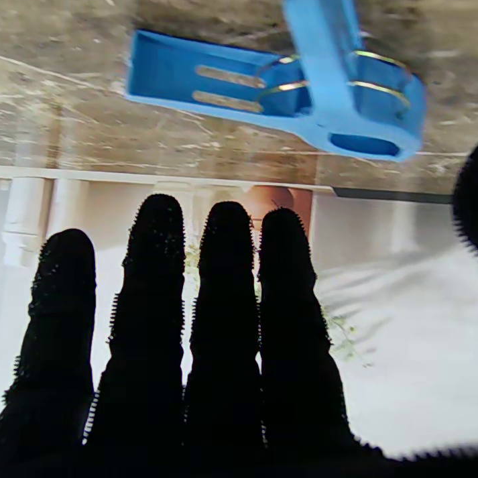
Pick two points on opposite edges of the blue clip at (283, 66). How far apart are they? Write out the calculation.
Actual size ~ 12.8 cm
Endpoints: (132, 46), (422, 85)
Size in the image = sqrt((422 - 132)**2 + (85 - 46)**2) = 293 px
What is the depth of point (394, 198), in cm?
51.4
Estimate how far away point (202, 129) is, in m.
0.276
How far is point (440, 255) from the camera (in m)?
0.528
